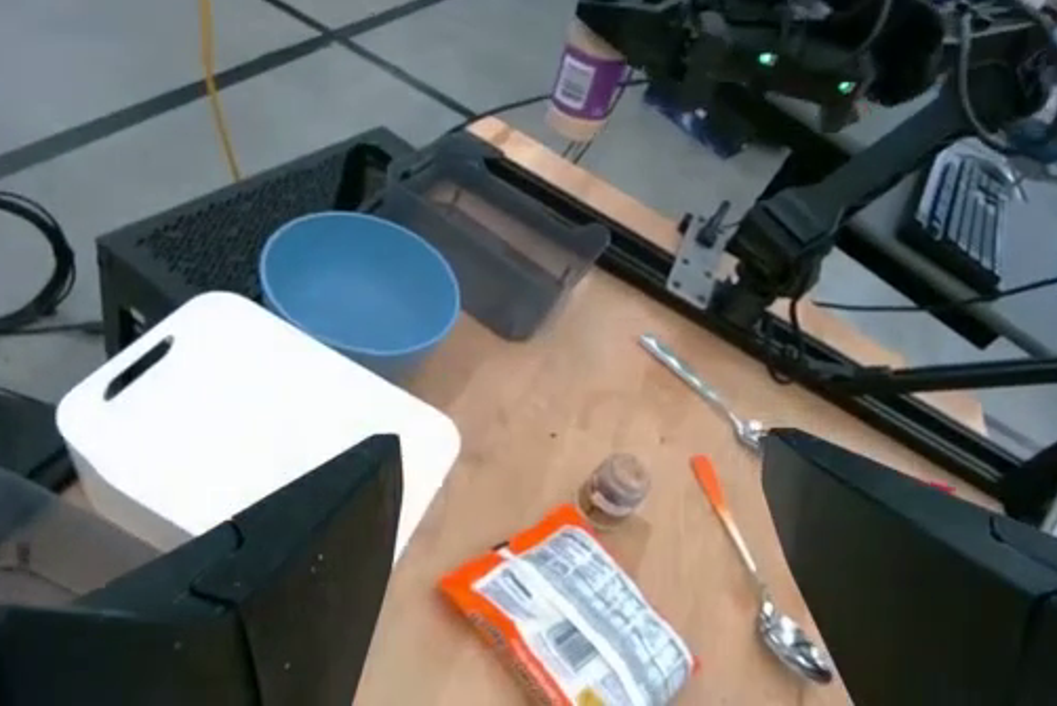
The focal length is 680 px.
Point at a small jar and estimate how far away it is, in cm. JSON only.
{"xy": [615, 487], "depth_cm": 49.3}
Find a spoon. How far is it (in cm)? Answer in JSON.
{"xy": [784, 635], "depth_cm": 50.6}
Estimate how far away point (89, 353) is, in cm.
140.2
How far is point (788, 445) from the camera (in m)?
0.099
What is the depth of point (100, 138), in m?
1.850
